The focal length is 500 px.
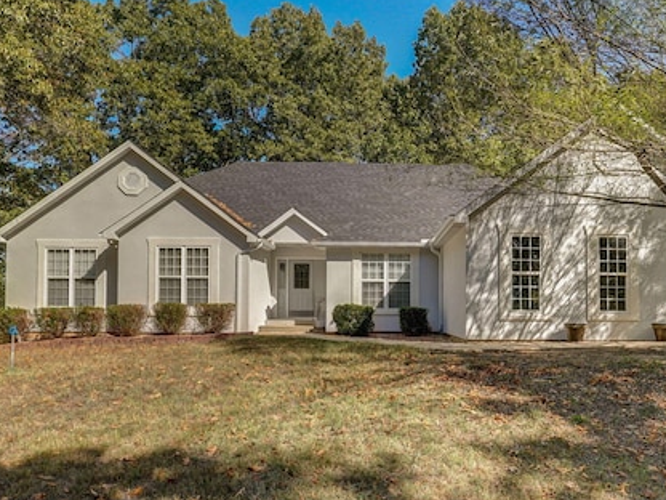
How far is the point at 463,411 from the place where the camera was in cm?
557

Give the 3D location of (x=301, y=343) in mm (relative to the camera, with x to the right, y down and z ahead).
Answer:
(-655, 2134, 11257)

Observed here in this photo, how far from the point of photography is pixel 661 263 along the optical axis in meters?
12.0

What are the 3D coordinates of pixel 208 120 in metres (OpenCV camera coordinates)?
(-7.00, -7.42, 30.85)

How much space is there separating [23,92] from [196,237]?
6575mm

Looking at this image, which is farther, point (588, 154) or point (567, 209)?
point (567, 209)

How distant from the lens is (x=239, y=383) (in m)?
7.42

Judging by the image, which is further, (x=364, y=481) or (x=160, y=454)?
(x=160, y=454)

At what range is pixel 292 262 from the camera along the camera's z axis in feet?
57.3

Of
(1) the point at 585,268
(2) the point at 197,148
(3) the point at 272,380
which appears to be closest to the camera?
(3) the point at 272,380

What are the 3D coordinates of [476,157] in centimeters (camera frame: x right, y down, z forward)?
(281, -178, 945)

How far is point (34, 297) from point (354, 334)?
30.6 ft

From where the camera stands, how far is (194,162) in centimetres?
3010

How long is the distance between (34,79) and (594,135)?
594 inches

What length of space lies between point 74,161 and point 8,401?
44.8 ft

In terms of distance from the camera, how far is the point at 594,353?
8.75 metres

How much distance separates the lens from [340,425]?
17.6ft

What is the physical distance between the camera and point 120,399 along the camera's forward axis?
23.0 feet

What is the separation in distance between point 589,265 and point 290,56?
26.0m

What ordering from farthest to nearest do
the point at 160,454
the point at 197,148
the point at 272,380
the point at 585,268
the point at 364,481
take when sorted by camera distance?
the point at 197,148 > the point at 585,268 > the point at 272,380 > the point at 160,454 > the point at 364,481

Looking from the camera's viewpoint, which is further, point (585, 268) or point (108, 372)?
point (585, 268)

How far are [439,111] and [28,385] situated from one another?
8.91 m

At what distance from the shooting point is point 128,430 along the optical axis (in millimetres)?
5735
